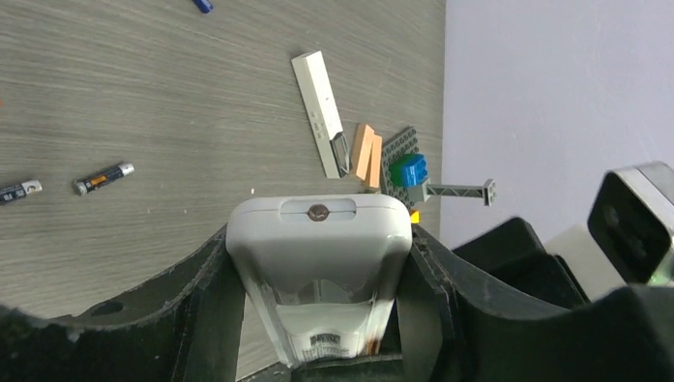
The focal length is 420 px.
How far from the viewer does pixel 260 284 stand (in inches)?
4.88

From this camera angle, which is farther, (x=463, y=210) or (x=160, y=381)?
(x=463, y=210)

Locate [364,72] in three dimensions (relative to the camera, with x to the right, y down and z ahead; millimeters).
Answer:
(39, -171, 595)

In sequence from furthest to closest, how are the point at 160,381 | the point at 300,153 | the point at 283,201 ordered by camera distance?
the point at 300,153 > the point at 283,201 > the point at 160,381

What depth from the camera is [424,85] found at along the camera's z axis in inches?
30.05

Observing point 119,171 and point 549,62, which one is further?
point 549,62

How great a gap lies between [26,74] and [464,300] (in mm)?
304

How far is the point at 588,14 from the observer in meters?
0.733

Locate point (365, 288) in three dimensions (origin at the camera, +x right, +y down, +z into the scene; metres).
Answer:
(0.008, 0.029, 0.128)

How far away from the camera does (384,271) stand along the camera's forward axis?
12.0cm

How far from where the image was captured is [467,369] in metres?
0.075

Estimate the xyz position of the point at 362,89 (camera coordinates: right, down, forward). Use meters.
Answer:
(0.036, -0.145, 0.590)

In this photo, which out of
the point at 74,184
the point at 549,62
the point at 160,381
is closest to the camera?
the point at 160,381

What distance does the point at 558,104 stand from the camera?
0.762 metres

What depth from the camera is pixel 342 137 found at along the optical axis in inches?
20.11

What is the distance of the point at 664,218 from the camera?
0.159 m

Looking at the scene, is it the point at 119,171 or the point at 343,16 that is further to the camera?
the point at 343,16

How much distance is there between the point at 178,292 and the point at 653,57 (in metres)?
0.851

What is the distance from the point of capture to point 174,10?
34.6 cm

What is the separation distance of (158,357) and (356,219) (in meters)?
0.058

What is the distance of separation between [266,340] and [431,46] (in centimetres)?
60.9

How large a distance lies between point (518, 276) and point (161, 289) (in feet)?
0.550

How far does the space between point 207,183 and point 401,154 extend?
14.65 inches
